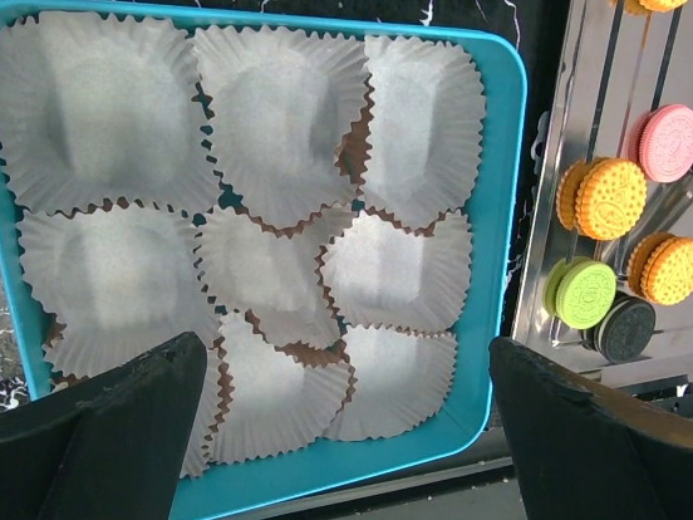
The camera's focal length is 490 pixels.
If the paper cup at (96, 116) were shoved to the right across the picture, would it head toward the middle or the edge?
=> The middle
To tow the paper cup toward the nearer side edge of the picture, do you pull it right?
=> No
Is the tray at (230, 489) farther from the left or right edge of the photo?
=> Right
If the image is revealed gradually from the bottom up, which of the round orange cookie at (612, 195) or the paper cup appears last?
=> The paper cup
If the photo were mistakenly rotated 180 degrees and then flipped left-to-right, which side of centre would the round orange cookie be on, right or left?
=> Right
